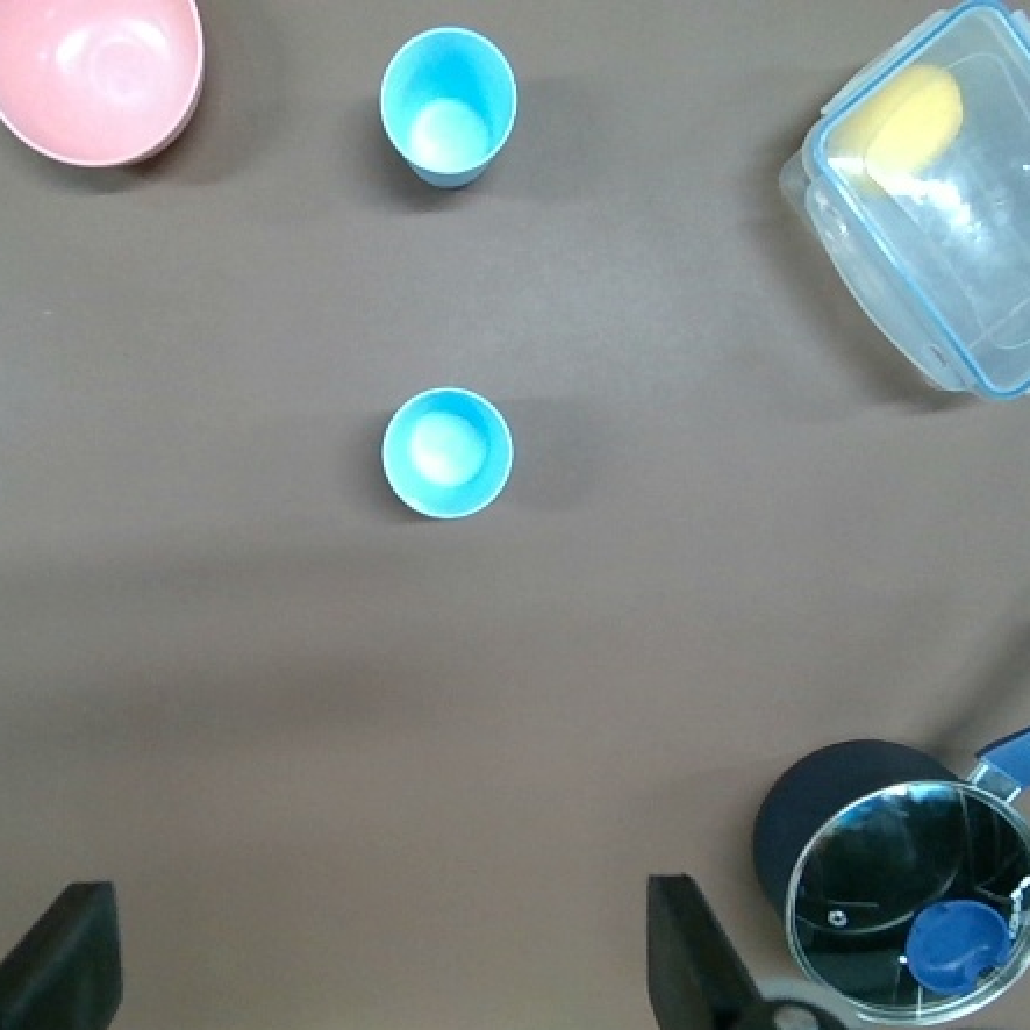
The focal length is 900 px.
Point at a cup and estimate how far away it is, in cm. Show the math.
Pixel: (447, 98)
Edge pixels: (397, 51), (499, 153)
Size in the image = sqrt((499 - 397)^2 + (153 - 51)^2) = 144 px
Physical size ≈ 8.4 cm
Depth = focal length * physical size / size in the image = 900 * 8.4 / 144 = 52.5 cm
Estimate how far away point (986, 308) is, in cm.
55.2
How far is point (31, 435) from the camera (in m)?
0.611
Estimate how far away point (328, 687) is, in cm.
64.2
